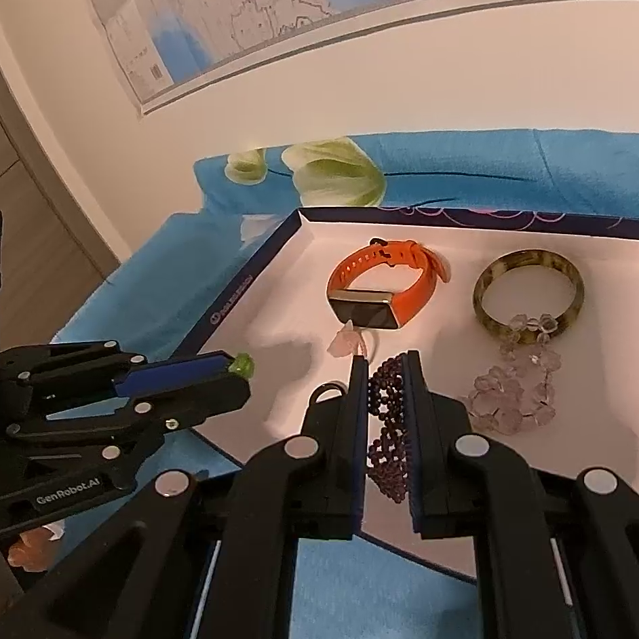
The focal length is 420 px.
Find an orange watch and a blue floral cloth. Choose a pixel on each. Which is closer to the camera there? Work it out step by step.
Orange watch: at (370, 308), depth: about 22.9 cm
Blue floral cloth: at (365, 596), depth: about 13.2 cm
Compare the depths: 13.2 < 22.9
Answer: blue floral cloth
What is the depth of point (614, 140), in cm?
23.3
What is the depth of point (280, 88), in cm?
37.5
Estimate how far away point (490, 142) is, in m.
0.29
